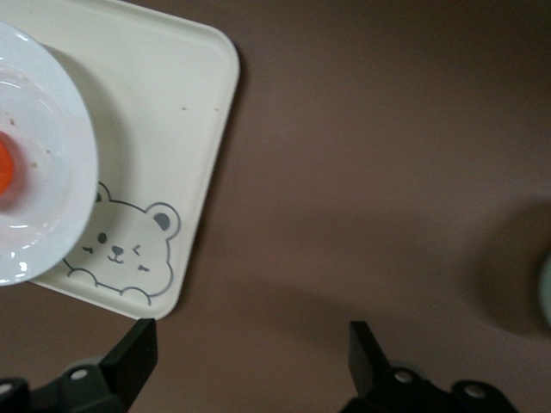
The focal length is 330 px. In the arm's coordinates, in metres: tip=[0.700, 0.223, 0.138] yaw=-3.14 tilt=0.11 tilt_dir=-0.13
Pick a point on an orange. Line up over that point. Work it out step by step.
Orange: at (4, 181)
Going straight down, the gripper lands at: (279, 259)
Gap right in the picture ~ -0.254 m
Gap up in the picture ~ 0.071 m
Picture right, in the arm's axes = (cos(yaw), sin(yaw)) = (cos(-3.14), sin(-3.14)) = (-1.000, -0.002)
Picture up, in the arm's axes = (-sin(yaw), cos(yaw)) = (0.002, -1.000)
Move = gap right * picture right + gap up * picture up = -0.254 * (-1.000, -0.002) + 0.071 * (0.002, -1.000) = (0.254, -0.070) m
New position = tip + move = (0.700, 0.223) + (0.254, -0.070) = (0.954, 0.153) m
Length of the move = sqrt(0.254**2 + (-0.070)**2) = 0.263 m
Lined up already (within 0.02 m)? 0.263 >= 0.02, so no
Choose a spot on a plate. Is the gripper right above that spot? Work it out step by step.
Plate: at (46, 163)
Going straight down, the gripper lands at: (279, 259)
Gap right in the picture ~ -0.216 m
Gap up in the picture ~ 0.087 m
Picture right, in the arm's axes = (cos(yaw), sin(yaw)) = (cos(-3.14), sin(-3.14)) = (-1.000, -0.002)
Picture up, in the arm's axes = (-sin(yaw), cos(yaw)) = (0.002, -1.000)
Move = gap right * picture right + gap up * picture up = -0.216 * (-1.000, -0.002) + 0.087 * (0.002, -1.000) = (0.216, -0.087) m
New position = tip + move = (0.700, 0.223) + (0.216, -0.087) = (0.916, 0.136) m
Length of the move = sqrt(0.216**2 + (-0.087)**2) = 0.233 m
Lined up (within 0.02 m)? 0.233 >= 0.02, so no
